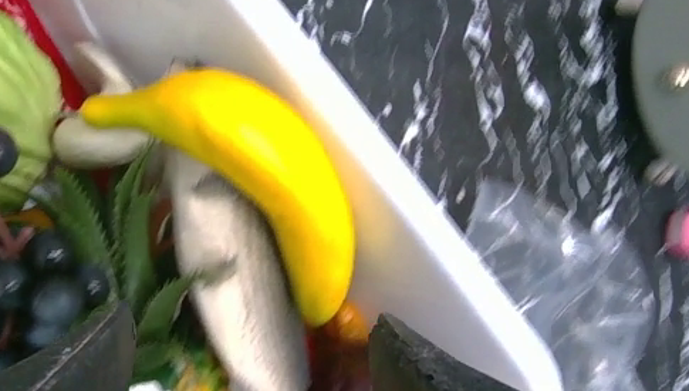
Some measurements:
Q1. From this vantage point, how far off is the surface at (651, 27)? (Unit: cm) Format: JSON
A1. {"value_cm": 56.9}

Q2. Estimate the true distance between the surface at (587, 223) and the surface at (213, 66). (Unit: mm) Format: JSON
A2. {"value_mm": 411}

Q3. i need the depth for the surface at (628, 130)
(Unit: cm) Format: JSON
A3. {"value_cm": 61.1}

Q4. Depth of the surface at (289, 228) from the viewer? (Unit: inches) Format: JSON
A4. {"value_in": 9.9}

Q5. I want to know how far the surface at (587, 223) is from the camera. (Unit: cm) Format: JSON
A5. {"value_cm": 57.0}

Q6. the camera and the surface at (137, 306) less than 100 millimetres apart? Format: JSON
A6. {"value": false}

